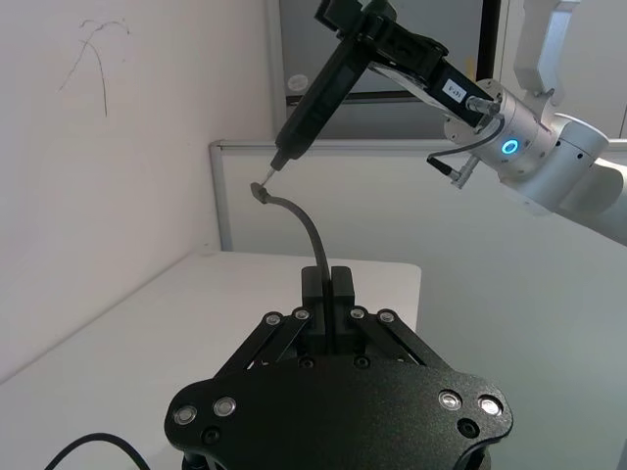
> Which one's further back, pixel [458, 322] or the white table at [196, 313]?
pixel [458, 322]
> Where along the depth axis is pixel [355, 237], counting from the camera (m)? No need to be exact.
1.02 meters
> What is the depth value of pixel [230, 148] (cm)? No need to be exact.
104 centimeters
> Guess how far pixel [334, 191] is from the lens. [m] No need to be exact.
1.00 meters
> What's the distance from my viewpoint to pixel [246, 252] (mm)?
1131 millimeters
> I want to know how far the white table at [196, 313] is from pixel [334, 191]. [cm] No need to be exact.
47 centimeters
